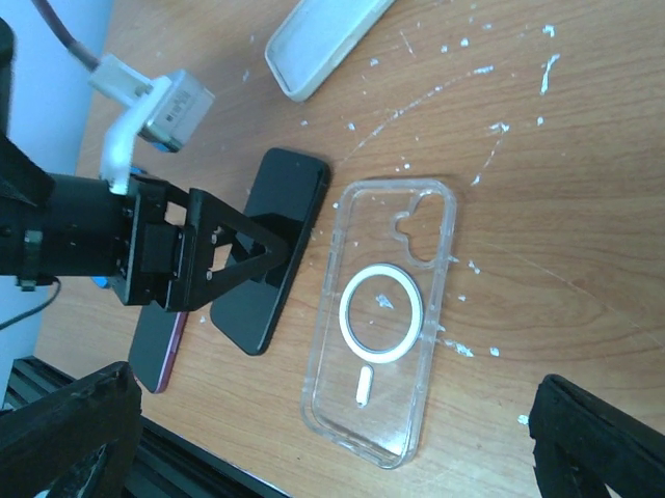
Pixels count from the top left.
Distance the end effector must still advance to draw level with the black phone seen at <292, 182>? Reply in plain English.
Answer:
Around 0.209 m to go.
To aim the TCP right at the white case seen at <322, 30>, is that up or down in the image? Reply in plain English.
Answer:
Nudge it up.
Which way to the white case seen at <322, 30> from the tool tip, left or right? Reply in plain English.
Answer:
Left, I think.
